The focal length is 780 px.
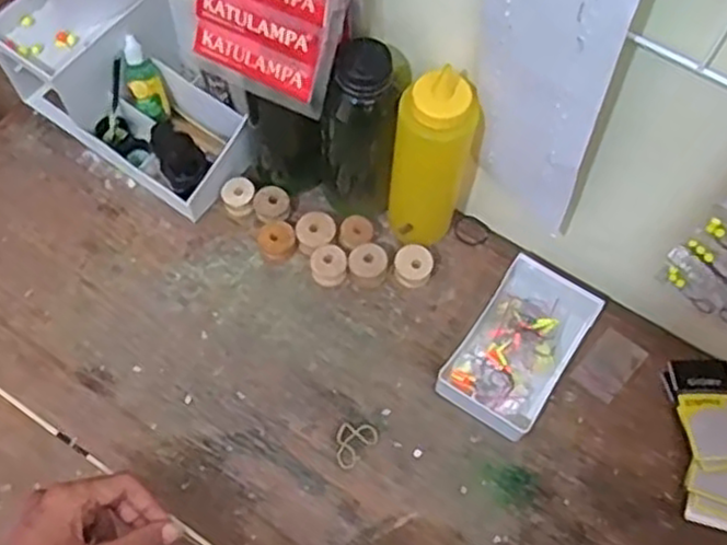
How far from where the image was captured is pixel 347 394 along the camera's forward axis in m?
0.652

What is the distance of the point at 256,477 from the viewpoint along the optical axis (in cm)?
62.1

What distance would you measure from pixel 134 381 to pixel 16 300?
0.130m

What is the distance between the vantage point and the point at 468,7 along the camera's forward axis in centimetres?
53.5

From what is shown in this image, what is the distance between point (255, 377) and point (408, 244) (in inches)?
6.96

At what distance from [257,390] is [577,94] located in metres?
0.348

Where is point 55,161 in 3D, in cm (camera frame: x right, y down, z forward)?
(-29.6, -10.7, 74.5)

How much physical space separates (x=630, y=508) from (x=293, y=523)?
26.5cm

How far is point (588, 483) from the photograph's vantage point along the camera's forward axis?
621 mm

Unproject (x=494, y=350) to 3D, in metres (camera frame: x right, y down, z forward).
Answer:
(0.110, 0.066, 0.656)

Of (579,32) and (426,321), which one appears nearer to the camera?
(579,32)

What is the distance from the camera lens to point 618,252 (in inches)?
25.81

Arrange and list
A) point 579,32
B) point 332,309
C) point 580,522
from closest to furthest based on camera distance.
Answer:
point 579,32, point 580,522, point 332,309

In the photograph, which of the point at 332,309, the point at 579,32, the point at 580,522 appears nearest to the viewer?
the point at 579,32

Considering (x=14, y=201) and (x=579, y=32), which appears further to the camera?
(x=14, y=201)

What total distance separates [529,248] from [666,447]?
0.202 m

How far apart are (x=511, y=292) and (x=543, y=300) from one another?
0.028 m

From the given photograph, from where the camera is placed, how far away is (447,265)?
2.320 feet

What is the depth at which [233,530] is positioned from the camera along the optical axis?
0.603m

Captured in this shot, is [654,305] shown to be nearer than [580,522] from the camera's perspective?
No

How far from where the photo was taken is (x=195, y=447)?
632 mm

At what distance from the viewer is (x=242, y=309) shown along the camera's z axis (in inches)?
26.85

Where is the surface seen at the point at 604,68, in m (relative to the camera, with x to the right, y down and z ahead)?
(0.139, -0.117, 0.450)
